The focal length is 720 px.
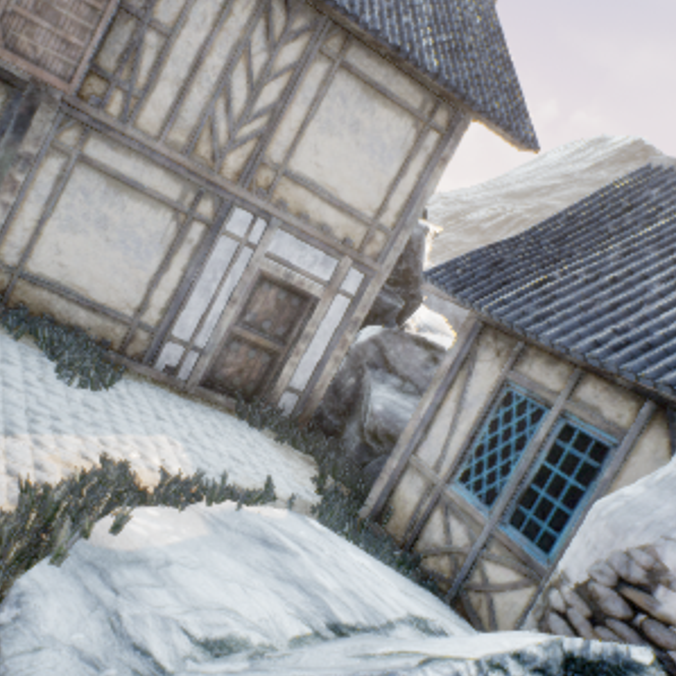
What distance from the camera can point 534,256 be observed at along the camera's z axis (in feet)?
29.7

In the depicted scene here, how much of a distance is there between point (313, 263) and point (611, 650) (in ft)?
26.8

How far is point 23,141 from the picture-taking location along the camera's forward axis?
29.1ft

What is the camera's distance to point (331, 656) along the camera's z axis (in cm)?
331

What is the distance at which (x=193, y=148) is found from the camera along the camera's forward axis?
9.86 m

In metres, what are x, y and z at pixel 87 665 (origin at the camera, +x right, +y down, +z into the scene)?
(-1.15, 1.48, 3.24)

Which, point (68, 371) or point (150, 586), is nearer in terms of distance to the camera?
point (150, 586)

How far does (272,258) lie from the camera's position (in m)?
10.9

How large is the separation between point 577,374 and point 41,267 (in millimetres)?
6803

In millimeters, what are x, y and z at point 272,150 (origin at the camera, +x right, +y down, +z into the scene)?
(-995, -2758, 10380)

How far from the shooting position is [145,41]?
917 cm

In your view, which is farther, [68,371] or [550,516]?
[68,371]

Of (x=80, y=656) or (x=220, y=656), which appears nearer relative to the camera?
(x=80, y=656)

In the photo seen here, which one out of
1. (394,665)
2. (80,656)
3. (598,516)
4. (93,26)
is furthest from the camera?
(93,26)

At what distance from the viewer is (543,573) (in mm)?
6968

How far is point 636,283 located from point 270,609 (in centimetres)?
520

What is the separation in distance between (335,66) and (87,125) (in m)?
3.68

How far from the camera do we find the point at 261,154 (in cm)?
1030

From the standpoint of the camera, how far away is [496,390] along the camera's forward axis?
325 inches

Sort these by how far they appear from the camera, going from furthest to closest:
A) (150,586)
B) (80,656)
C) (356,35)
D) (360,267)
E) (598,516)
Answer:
(360,267) > (356,35) > (598,516) > (150,586) > (80,656)

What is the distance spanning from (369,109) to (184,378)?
4.94 m

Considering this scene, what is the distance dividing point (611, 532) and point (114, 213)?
739 cm

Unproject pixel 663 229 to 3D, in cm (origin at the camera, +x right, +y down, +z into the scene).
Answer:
(371, -129, 881)
